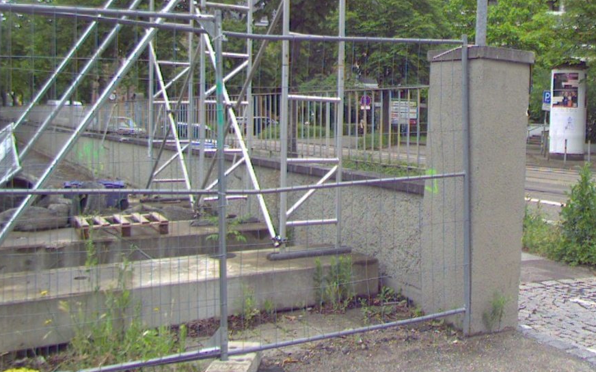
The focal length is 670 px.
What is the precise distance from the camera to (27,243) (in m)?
6.19

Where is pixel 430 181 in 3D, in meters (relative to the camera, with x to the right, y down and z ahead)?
(0.98, -0.04, 4.88)

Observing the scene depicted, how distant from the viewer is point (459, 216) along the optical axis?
460 cm

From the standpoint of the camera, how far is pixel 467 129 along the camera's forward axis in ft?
14.8

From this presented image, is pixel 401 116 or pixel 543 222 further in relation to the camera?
pixel 543 222

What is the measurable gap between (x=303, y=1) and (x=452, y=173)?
38.2 feet

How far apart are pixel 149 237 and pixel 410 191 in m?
2.75

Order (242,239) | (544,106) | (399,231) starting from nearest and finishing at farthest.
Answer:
(399,231) < (242,239) < (544,106)

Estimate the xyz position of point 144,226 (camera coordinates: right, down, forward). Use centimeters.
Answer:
(-147, 37, 679)

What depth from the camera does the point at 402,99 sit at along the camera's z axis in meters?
5.56

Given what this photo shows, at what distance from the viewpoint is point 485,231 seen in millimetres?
4561

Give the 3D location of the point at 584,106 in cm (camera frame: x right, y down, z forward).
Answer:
(1468, -386, 3291)

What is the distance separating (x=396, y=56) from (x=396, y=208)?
34.2 m

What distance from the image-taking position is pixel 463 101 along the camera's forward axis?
4545mm

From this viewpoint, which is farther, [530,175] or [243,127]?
[530,175]

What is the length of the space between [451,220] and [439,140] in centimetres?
56

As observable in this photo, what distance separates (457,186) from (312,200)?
2.37 m

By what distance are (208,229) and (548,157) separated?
2297cm

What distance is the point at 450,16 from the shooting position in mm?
50147

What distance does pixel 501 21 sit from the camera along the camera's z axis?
45649 millimetres

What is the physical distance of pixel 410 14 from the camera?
126ft

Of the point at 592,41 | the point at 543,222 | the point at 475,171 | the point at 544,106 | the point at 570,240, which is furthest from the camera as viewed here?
the point at 544,106
